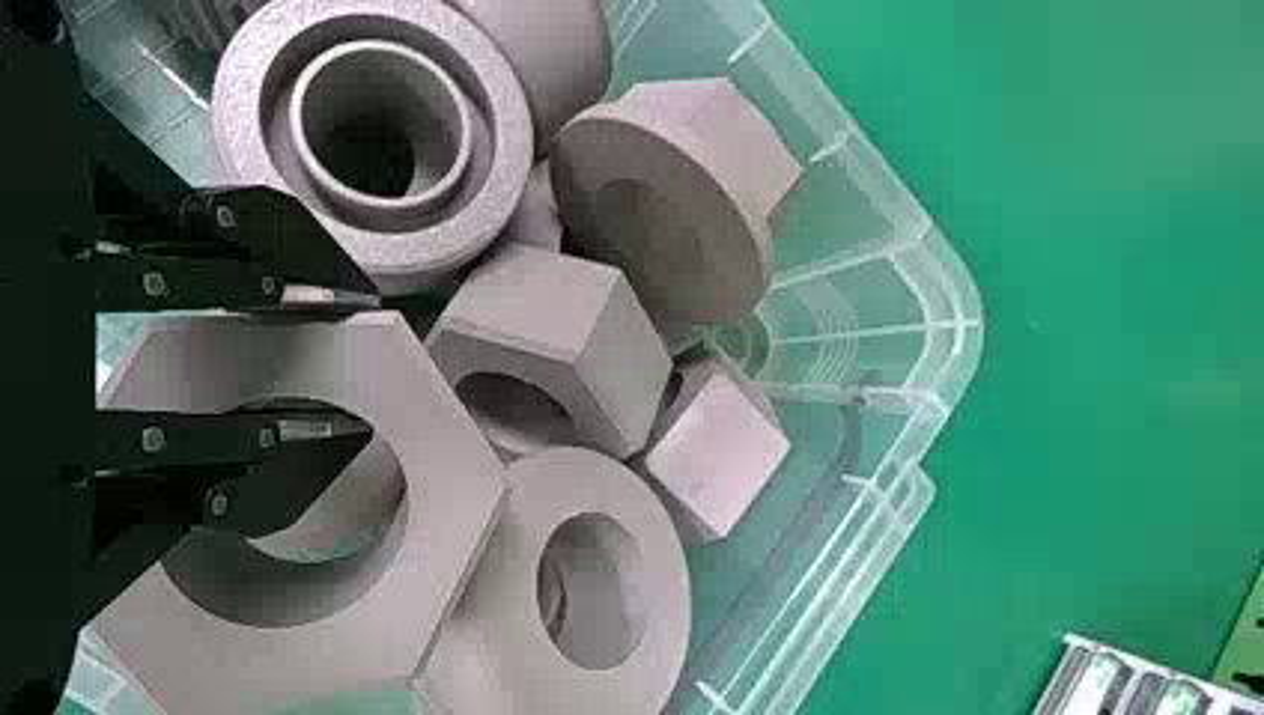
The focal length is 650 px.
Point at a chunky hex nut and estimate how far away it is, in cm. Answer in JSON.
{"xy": [547, 344], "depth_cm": 21.4}
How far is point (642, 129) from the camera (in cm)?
20.6
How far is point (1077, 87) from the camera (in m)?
0.488
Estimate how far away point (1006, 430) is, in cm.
44.6
